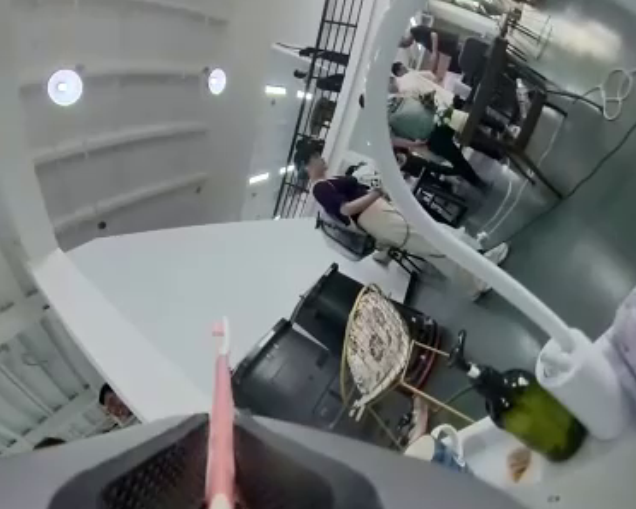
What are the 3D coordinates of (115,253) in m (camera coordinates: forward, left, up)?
(2.313, 2.219, 0.078)

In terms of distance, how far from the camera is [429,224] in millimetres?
203

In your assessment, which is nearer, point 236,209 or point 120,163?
point 120,163

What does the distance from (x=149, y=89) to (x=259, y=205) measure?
4.70m

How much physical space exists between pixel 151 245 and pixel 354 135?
189.36 inches

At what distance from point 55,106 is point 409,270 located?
6.27 m

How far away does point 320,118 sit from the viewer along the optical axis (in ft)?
20.22

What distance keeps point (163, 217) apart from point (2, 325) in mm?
5524

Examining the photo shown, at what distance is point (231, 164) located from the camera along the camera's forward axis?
7095 millimetres

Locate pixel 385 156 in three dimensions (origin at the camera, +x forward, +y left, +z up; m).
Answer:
(0.187, -0.049, 0.068)

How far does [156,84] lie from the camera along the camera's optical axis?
4.36m

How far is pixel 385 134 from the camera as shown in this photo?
180mm

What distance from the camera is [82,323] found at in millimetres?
832

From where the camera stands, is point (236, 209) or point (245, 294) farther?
point (236, 209)

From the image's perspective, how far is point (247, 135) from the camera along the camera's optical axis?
6.72 meters

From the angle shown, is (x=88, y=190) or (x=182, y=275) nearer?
(x=182, y=275)

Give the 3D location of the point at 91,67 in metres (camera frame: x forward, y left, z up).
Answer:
(2.834, 3.376, 3.411)

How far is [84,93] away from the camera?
3037 millimetres

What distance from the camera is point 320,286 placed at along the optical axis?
199.5 centimetres

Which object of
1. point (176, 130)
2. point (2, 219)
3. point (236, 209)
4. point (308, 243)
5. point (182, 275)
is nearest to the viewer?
point (2, 219)

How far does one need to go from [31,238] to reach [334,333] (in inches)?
82.91

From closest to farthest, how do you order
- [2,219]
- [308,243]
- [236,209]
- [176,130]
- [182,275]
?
1. [2,219]
2. [182,275]
3. [308,243]
4. [176,130]
5. [236,209]

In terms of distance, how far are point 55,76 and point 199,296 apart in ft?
11.50
